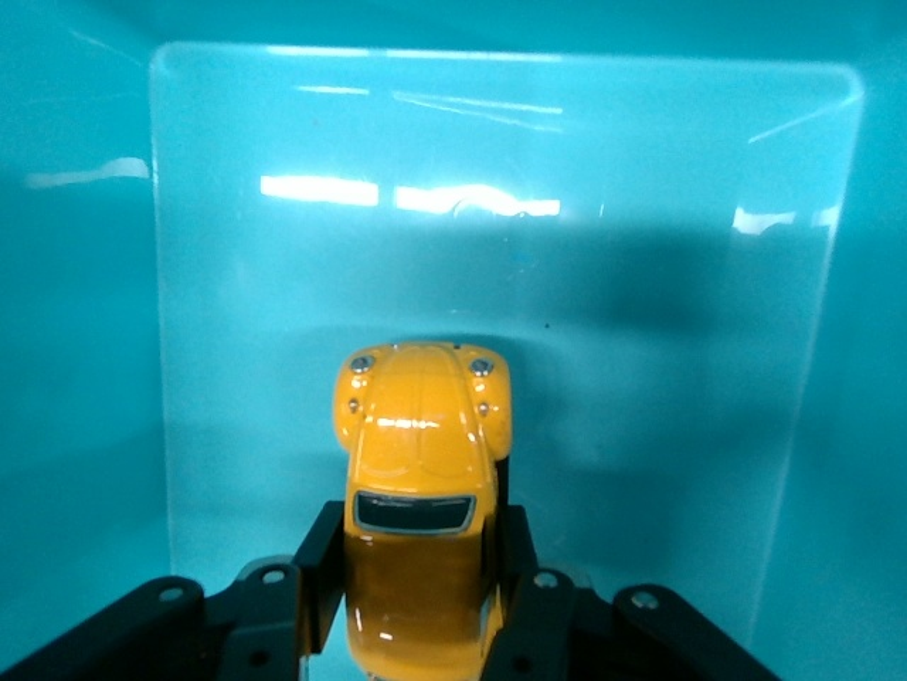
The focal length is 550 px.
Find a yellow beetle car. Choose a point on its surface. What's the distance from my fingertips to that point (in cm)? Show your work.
Where the fingertips would meet: at (423, 554), depth ≈ 16.4 cm
Yellow beetle car: at (420, 407), depth ≈ 13.6 cm
Forward = object depth - fingertip depth = 13.6 - 16.4 = -2.8 cm
Right of the fingertips ≈ 0.1 cm
Down from the fingertips ≈ -4.7 cm
Straight-line distance = √(forward² + right² + down²) = √((-2.8)² + 0.1² + (-4.7)²) = 5.5 cm
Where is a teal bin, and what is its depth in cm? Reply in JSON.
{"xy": [644, 199], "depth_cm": 17.1}
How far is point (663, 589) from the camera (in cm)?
11.0
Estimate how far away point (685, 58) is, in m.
0.158
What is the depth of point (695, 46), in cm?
15.1
